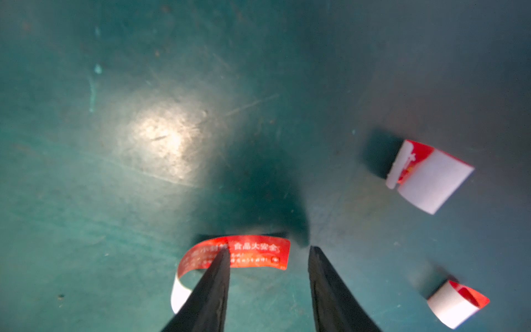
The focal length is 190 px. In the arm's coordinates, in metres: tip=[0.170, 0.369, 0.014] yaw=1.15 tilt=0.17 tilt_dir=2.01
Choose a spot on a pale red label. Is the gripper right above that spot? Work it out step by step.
Pale red label: at (255, 250)
Going straight down, the gripper lands at: (267, 261)
Error right in the picture ≈ -0.006 m
Error up in the picture ≈ 0.006 m
Picture right, in the arm's axes = (cos(yaw), sin(yaw)) = (cos(1.15), sin(1.15)) = (0.408, 0.913)
Picture up, in the arm's axes = (-sin(yaw), cos(yaw)) = (-0.913, 0.408)
Move = error right · picture right + error up · picture up = -0.006 · (0.408, 0.913) + 0.006 · (-0.913, 0.408) = (-0.008, -0.003) m
Target = tip + move = (0.170, 0.369) + (-0.008, -0.003) = (0.162, 0.366) m
Length of the move = √((-0.008)² + (-0.003)²) = 0.009 m
Lined up (within 0.02 m)? 0.009 < 0.02, so yes
